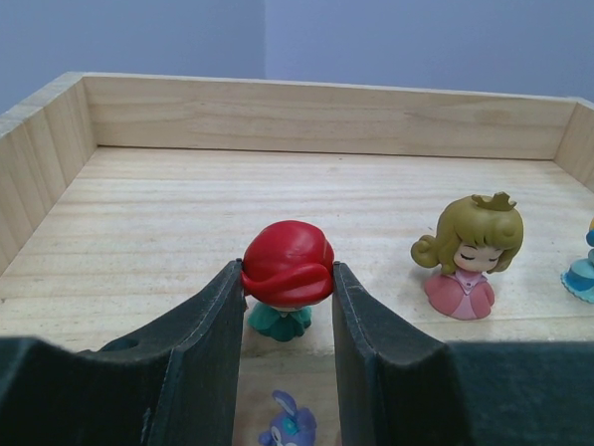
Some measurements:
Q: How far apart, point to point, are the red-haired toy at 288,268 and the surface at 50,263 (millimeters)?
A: 130 millimetres
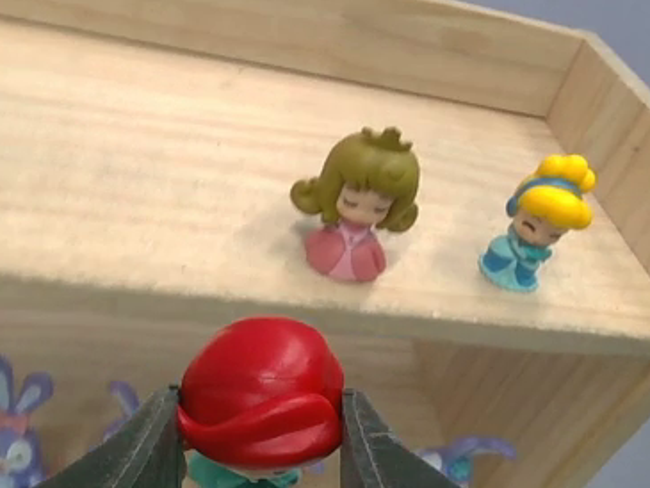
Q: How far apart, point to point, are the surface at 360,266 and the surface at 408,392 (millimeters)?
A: 290 millimetres
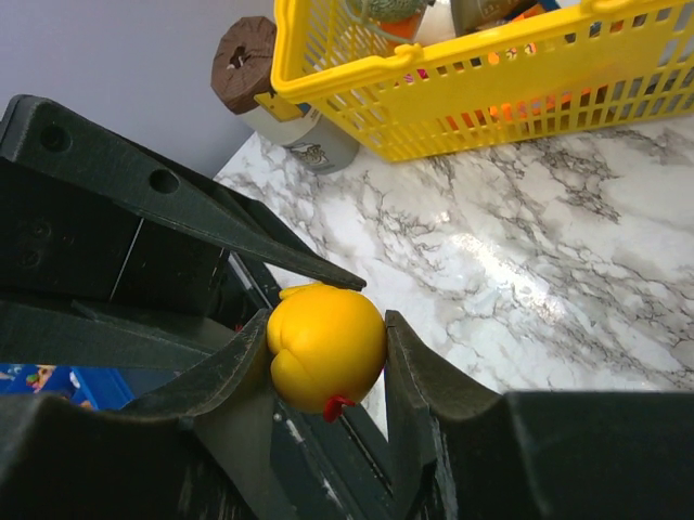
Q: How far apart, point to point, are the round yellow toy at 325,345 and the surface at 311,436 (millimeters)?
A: 516 millimetres
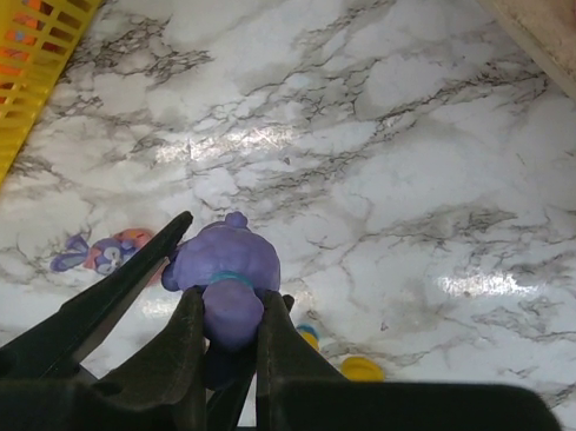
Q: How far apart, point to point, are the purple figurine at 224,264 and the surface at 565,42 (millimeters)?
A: 171 millimetres
